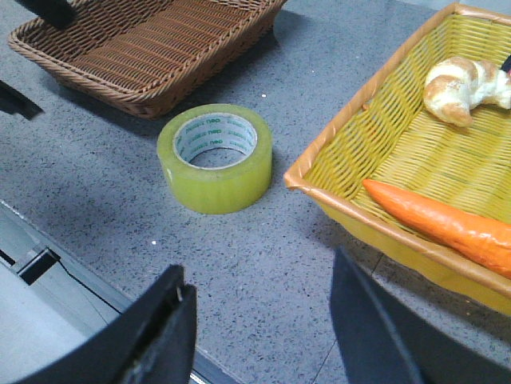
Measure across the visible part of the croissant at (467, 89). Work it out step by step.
Real size ≈ 7.7 cm
Edges: (467, 58), (467, 126)
Size in pixels = 126 - 58 = 68 px
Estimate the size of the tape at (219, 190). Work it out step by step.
Real size ≈ 10.4 cm
Edges: (160, 158), (271, 158)
Size in pixels = 271 - 160 = 111 px
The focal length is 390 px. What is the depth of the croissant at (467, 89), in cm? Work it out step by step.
Depth = focal length * real size / size in pixels = 390 * 7.7 / 68 = 44.2 cm
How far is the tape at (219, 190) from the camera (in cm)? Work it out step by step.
Depth = focal length * real size / size in pixels = 390 * 10.4 / 111 = 36.5 cm
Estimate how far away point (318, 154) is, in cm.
32.8
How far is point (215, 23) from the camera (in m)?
0.605
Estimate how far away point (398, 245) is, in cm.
28.0
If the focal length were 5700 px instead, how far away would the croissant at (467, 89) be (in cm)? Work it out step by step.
Depth = focal length * real size / size in pixels = 5700 * 7.7 / 68 = 645.4 cm
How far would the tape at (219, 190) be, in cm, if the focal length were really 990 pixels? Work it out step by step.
Depth = focal length * real size / size in pixels = 990 * 10.4 / 111 = 92.8 cm
